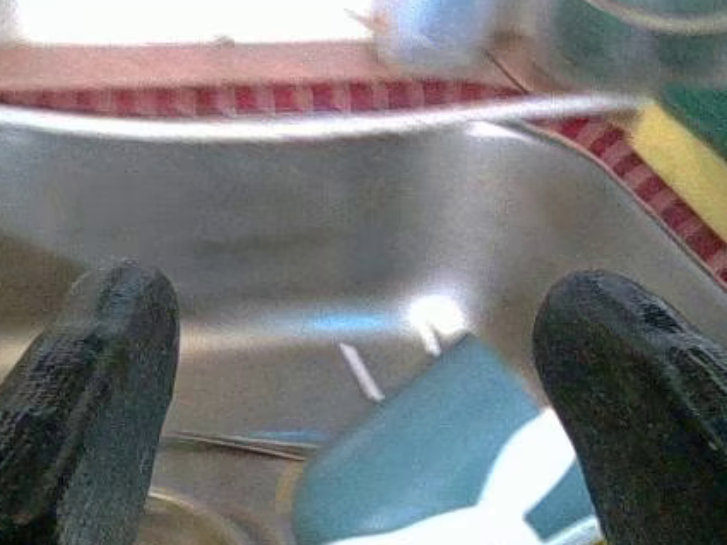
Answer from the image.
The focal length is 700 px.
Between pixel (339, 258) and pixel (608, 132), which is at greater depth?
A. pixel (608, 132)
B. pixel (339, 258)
B
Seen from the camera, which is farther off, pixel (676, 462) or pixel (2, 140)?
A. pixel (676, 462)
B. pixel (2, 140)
B
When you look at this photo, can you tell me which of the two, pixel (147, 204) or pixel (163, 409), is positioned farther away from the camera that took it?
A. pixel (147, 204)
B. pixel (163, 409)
A
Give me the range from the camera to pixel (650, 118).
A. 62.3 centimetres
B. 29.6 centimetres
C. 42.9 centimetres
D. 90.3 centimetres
B
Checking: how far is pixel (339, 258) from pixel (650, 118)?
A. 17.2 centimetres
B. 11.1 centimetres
A
